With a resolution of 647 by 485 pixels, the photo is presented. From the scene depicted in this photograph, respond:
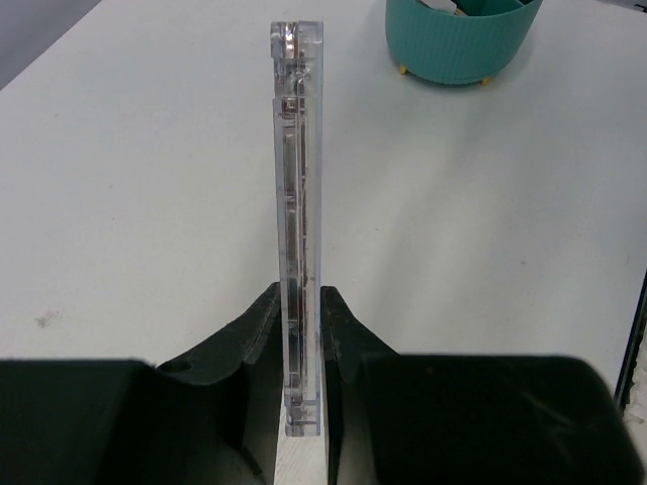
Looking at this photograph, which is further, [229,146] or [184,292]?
[229,146]

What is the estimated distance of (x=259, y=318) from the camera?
0.107 meters

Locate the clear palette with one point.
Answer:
[299, 233]

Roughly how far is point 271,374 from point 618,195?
1.303ft

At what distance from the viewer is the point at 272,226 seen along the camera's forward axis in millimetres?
368

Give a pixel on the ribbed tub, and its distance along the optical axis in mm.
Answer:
[461,44], 362 mm

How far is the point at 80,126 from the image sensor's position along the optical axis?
1.417 feet

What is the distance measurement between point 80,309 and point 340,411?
36.7cm

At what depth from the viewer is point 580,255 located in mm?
340

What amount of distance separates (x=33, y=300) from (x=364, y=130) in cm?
35.1

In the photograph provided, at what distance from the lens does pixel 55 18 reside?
20.24 inches

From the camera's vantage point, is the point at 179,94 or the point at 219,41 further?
the point at 219,41

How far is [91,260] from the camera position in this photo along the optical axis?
0.364m

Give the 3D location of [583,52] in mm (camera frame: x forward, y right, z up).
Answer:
(436, 295, 220)

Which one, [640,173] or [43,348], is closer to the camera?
[43,348]

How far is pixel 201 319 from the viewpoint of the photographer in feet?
1.101

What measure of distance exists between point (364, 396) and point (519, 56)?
0.511 m

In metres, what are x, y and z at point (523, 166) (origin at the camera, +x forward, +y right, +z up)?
(0.380, 0.197, 0.080)

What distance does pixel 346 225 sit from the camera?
364mm
